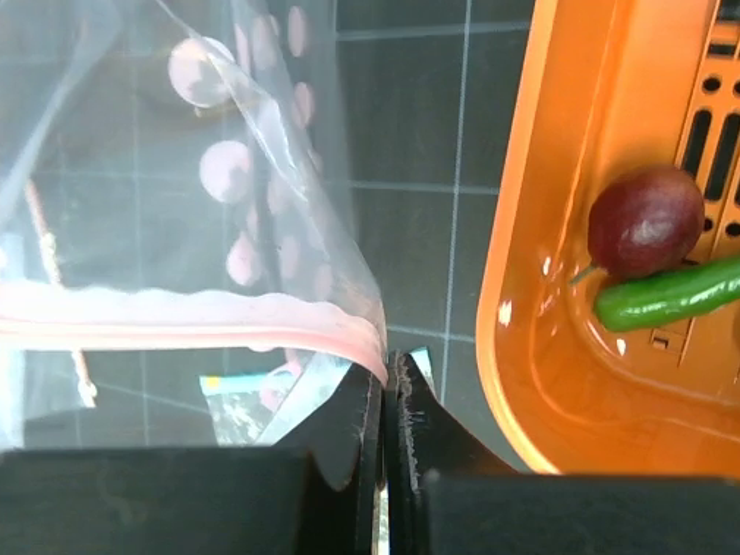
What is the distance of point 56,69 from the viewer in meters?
0.57

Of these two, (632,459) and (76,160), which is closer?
(632,459)

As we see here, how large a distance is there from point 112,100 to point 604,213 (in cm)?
45.7

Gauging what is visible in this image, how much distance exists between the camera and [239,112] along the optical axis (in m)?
0.48

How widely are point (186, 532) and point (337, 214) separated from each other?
42.8 centimetres

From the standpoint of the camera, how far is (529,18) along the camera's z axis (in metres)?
0.37

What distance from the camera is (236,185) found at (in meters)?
0.49

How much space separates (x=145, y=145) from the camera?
0.54m

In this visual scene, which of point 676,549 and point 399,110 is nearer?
point 676,549

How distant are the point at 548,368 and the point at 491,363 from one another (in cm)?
6.7

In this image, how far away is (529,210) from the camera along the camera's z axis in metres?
0.25

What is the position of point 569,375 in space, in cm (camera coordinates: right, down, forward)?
(11.0, 5.4, 30.9)

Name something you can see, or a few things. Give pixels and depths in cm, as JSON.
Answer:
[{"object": "slim green chili", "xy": [731, 277], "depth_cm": 29.4}]

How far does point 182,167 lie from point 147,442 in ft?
0.92

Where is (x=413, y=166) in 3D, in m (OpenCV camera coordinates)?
(0.032, -0.081, 0.421)

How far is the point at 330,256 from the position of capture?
461 millimetres

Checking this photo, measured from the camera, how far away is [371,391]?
110mm

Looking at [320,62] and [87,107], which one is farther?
[87,107]
